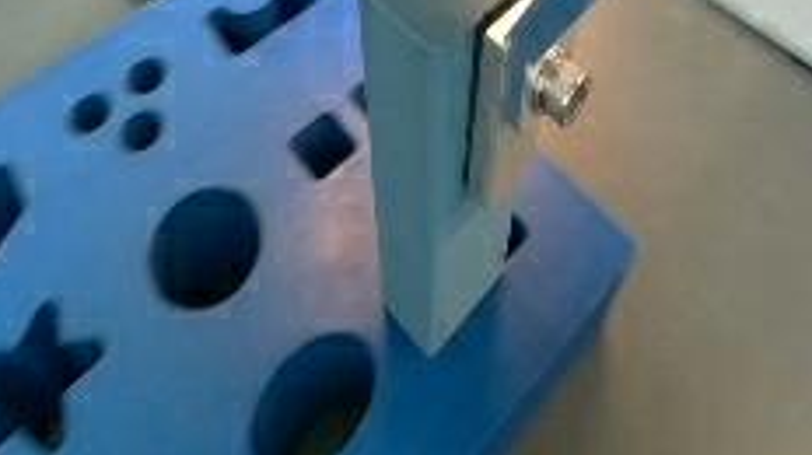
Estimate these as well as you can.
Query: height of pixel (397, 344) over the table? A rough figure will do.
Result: 2 inches
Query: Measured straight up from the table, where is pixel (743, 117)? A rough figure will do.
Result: 0 inches
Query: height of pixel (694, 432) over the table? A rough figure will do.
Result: 0 inches
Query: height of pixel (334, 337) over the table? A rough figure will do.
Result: 2 inches
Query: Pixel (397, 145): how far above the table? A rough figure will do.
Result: 5 inches
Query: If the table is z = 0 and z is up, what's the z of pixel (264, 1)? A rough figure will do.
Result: 2 inches
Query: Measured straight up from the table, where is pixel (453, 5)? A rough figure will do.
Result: 6 inches
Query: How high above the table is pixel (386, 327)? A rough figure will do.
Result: 2 inches
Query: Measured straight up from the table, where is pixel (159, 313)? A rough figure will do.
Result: 2 inches
